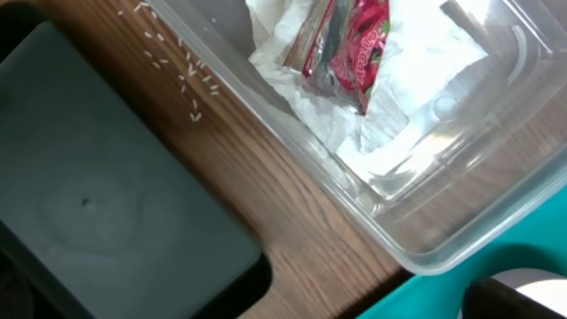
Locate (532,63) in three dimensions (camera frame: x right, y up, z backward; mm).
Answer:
(176, 69, -330)

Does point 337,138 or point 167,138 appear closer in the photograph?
point 337,138

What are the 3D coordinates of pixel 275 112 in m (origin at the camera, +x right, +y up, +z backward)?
(-0.006, 0.032, -0.303)

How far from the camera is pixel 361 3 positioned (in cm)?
26.6

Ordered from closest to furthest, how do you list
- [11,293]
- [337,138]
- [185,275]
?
[11,293] < [337,138] < [185,275]

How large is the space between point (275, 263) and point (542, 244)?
0.668 feet

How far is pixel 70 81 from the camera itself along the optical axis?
13.18 inches

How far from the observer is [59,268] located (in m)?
0.362

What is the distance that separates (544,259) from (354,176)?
16.0cm

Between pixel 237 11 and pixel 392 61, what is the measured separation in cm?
11.6

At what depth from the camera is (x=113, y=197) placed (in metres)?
0.352

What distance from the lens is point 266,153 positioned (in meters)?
0.348

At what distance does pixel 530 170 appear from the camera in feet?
1.133

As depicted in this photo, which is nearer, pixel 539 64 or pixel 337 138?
pixel 337 138

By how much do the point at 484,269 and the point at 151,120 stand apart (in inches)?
11.05

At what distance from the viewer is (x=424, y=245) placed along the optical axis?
355 millimetres

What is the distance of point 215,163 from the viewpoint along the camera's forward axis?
349 mm

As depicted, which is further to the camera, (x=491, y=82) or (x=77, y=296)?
(x=77, y=296)

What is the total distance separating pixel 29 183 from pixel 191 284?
6.05 inches

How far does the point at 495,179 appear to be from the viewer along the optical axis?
0.347 meters

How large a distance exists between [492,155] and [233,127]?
0.631ft

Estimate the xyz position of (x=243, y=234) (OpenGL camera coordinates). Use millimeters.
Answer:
(-33, -59, -358)

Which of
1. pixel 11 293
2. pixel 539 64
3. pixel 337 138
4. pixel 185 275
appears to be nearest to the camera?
pixel 11 293
